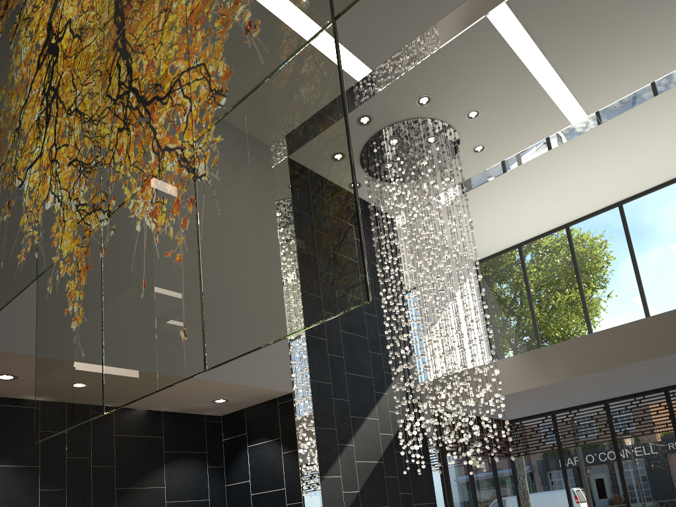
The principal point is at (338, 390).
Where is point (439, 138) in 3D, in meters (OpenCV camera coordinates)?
(1.29, -3.20, 7.22)

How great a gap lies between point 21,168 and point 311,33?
154 cm

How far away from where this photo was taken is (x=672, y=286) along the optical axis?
865 centimetres

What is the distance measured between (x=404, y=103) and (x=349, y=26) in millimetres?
1300

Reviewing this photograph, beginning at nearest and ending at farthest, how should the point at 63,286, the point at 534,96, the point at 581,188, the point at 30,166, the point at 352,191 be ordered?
the point at 352,191
the point at 63,286
the point at 30,166
the point at 534,96
the point at 581,188

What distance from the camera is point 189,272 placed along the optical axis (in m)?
1.30

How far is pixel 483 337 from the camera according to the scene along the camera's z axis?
10.4 meters

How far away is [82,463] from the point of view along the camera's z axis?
5.70m

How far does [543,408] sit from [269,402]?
193 inches

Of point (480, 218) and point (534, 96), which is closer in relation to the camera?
point (534, 96)

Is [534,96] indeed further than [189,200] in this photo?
Yes

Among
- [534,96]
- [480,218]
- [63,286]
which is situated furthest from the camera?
[480,218]

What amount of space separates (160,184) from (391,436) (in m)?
6.31

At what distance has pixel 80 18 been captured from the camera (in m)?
1.90

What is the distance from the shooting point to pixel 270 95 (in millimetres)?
1167

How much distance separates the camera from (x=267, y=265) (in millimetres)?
1118

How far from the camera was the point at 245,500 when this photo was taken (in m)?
6.66

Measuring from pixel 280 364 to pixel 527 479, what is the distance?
5.59 meters

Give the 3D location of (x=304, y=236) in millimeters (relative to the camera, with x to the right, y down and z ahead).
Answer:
(-63, -286, 1056)

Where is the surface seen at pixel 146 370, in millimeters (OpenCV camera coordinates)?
(-463, -49, 1379)

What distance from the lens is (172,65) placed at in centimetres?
145

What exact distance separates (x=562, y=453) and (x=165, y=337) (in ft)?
30.2

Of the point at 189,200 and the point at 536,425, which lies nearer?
the point at 189,200
